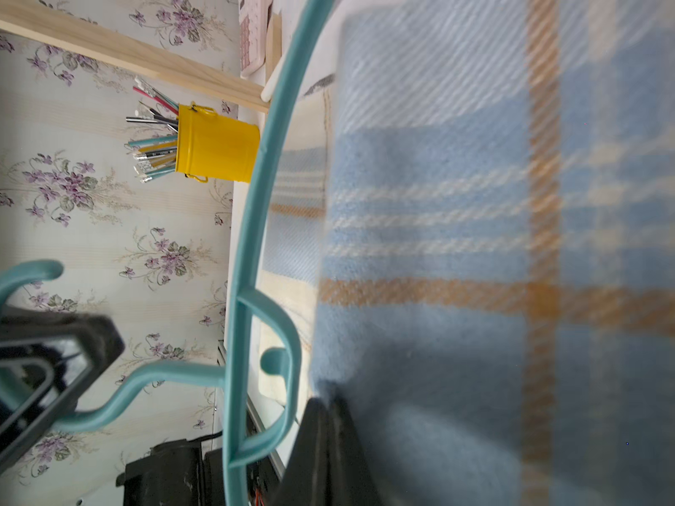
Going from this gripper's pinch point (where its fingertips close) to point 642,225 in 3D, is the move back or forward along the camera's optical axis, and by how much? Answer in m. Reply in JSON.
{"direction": "back", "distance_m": 0.035}

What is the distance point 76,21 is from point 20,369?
32.8 centimetres

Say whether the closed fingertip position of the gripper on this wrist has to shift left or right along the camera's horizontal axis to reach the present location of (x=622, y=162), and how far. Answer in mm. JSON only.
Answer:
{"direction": "right", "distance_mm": 64}

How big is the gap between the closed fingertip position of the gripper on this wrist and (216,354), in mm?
634

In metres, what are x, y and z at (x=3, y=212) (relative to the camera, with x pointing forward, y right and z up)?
(0.426, -0.541, 0.061)

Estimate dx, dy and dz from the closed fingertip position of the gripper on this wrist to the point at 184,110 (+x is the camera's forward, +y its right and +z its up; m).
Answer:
(0.285, -0.207, 0.235)

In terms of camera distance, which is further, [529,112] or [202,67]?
[202,67]

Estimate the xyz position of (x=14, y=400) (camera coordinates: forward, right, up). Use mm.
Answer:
(91, -112, -47)

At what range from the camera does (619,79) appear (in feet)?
0.202

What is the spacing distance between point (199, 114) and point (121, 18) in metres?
0.308

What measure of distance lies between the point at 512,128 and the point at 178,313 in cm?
66.2

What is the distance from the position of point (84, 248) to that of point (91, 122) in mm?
210

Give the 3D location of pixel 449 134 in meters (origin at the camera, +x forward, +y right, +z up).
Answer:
(0.079, 0.030, 0.030)

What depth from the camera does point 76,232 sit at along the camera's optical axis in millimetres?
480

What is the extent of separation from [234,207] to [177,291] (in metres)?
0.212

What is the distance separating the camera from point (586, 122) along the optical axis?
65mm

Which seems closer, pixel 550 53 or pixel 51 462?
pixel 550 53

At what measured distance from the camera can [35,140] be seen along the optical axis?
0.439 m

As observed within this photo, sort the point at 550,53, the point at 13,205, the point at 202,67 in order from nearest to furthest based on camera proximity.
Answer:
1. the point at 550,53
2. the point at 202,67
3. the point at 13,205

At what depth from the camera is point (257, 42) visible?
41.1 centimetres

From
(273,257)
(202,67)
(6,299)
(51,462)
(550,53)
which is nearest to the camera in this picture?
(550,53)

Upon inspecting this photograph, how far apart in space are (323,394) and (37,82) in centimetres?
66.9

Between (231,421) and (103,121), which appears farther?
(103,121)

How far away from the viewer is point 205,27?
558 mm

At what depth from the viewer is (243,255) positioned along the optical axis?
0.289 ft

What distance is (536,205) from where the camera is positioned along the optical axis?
71mm

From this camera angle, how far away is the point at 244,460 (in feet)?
0.348
